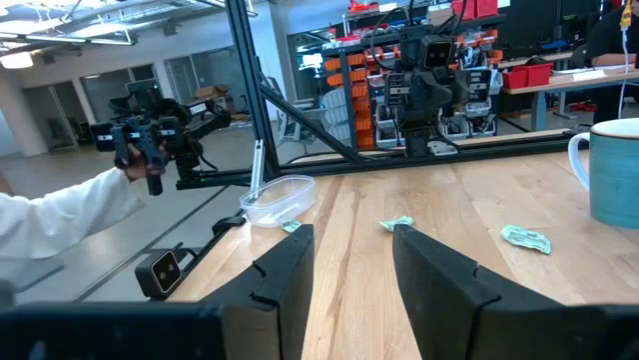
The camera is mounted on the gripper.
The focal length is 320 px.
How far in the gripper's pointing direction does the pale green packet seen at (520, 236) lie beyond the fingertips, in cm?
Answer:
26 centimeters.
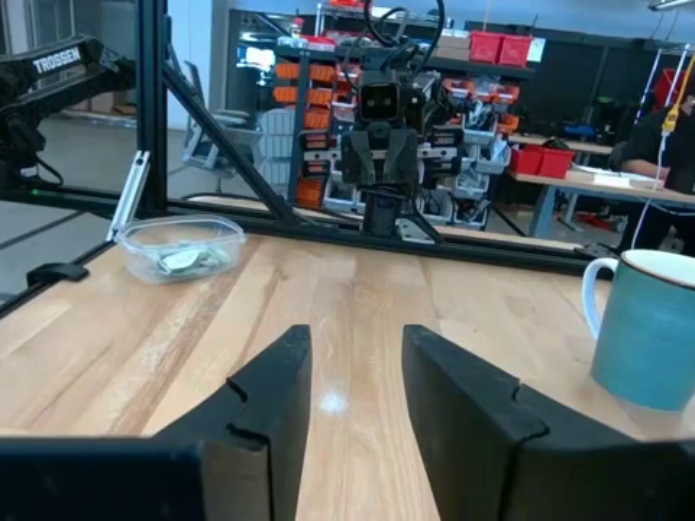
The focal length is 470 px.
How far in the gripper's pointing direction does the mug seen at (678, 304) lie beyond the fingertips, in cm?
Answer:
23 centimeters.
